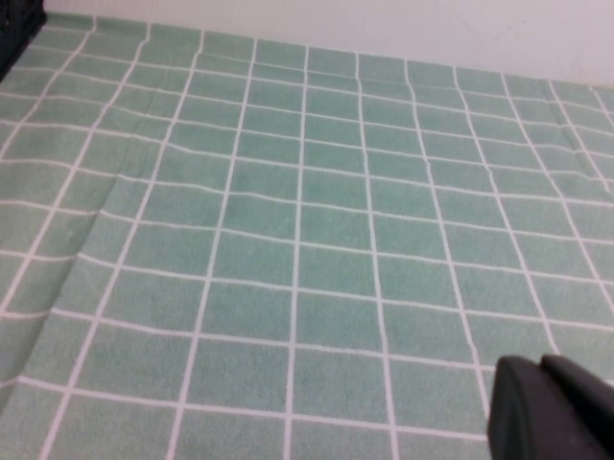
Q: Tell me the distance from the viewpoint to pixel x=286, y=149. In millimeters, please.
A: about 382 millimeters
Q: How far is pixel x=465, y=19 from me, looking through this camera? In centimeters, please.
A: about 50.5 centimeters
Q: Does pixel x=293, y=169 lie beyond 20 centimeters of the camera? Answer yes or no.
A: yes
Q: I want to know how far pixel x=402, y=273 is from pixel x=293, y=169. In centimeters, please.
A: about 10.3 centimeters
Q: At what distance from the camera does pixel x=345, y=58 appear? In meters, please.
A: about 0.506 meters
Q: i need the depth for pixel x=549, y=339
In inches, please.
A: about 11.6 inches
